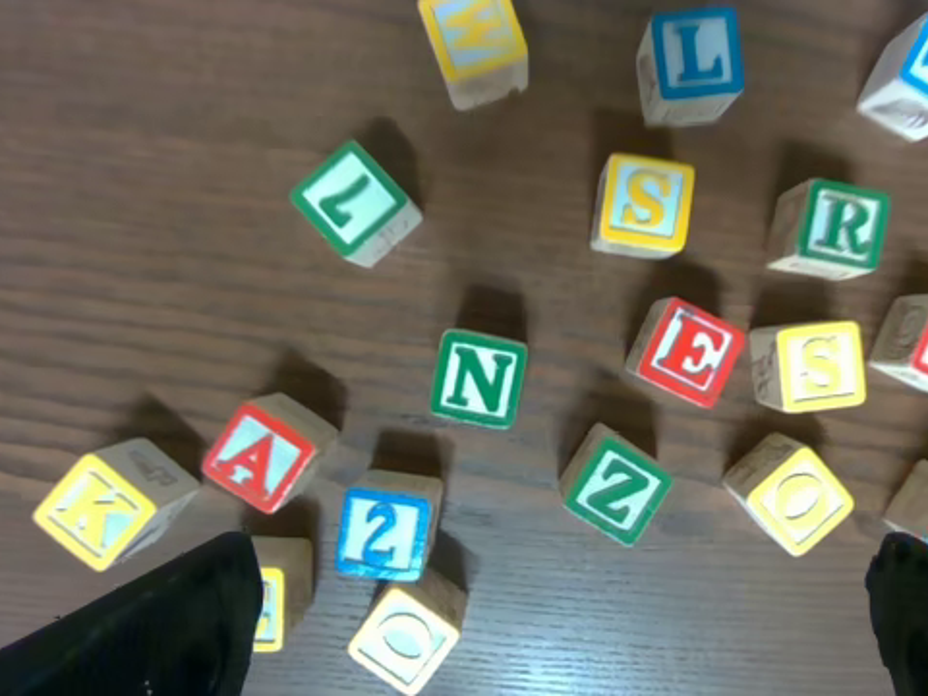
> To fix the centring error on the yellow-faced cube @ (642, 213), should the camera be rotated left or right?
right
> Which side of the green-edged cube @ (350, 200) is its near side to the gripper, left or right, as the camera sees it?
right
> If the gripper was sweeping rightward in the camera view to line up with the green-edged cube @ (350, 200) and stopped now, which describes its error, overshot or stopped short?
overshot
> With columns numbered from the left edge, is the column shift that would bring the yellow-faced cube @ (642, 213) to the centre positive or negative?
negative
